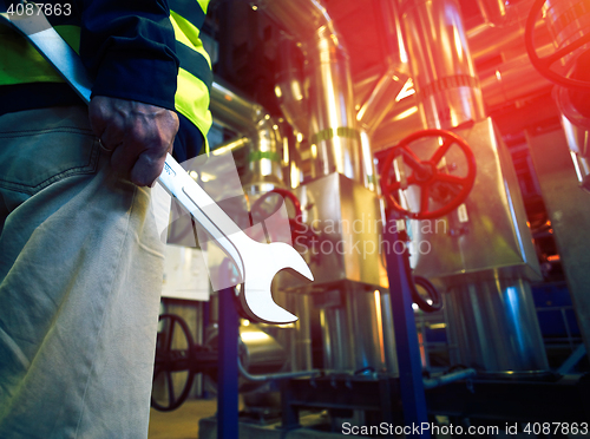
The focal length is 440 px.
The real-world width of the red valve handwheel at (428, 174) is close to 0.26 metres.
The wrench jaw is roughly 0.09 metres across.
Of the two, the red valve handwheel at (428, 174) and the wrench jaw, the farther is the red valve handwheel.
